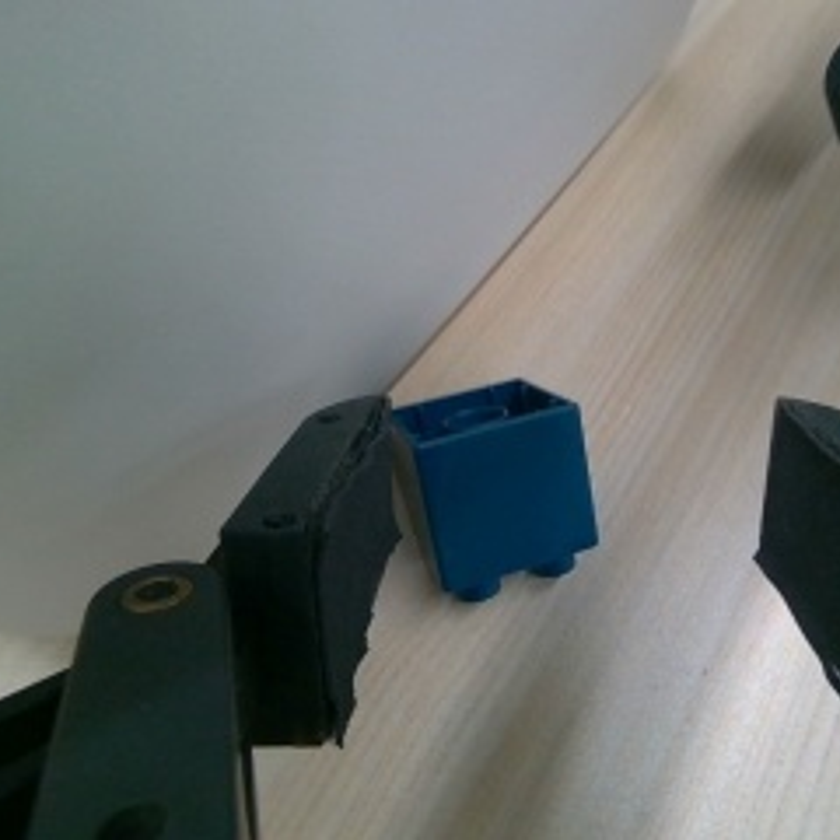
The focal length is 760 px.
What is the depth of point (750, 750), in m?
0.144
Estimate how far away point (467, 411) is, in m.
0.158
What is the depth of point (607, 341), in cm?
18.6
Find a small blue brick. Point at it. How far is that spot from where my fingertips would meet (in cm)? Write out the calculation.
Where the fingertips would meet: pixel (582, 470), depth ≈ 11.4 cm
Small blue brick: pixel (498, 488), depth ≈ 13.6 cm
Forward = object depth − fingertip depth = 13.6 − 11.4 = 2.2 cm
Right of the fingertips ≈ -1.3 cm
Down from the fingertips ≈ 0.5 cm
Distance = √(forward² + right² + down²) = √(2.2² + (-1.3)² + 0.5²) = 2.6 cm
